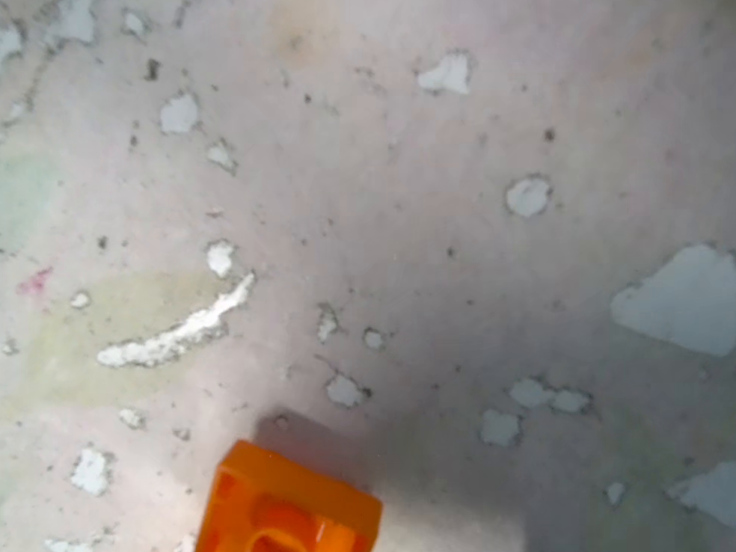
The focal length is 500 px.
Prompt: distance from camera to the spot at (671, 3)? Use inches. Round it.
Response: approximately 3 in

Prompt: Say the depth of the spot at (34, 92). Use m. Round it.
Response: approximately 0.10 m

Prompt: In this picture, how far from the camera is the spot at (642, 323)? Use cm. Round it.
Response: approximately 9 cm

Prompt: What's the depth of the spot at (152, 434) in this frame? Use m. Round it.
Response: approximately 0.11 m

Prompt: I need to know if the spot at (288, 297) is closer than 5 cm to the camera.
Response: nope

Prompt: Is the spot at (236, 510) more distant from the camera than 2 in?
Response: yep

